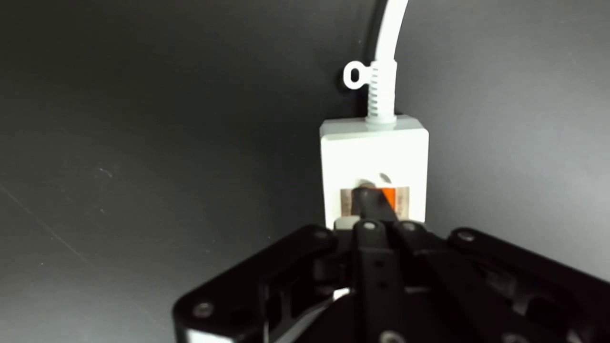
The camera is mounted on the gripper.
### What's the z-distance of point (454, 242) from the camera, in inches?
about 4.7 in

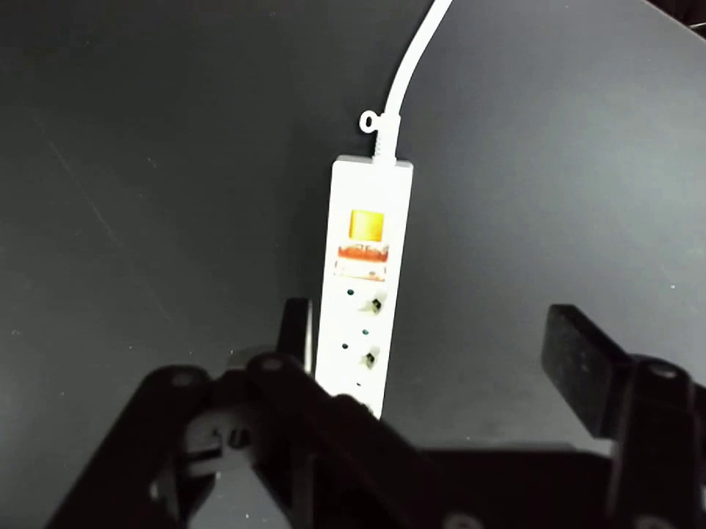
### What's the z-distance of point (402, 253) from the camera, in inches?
about 15.2 in

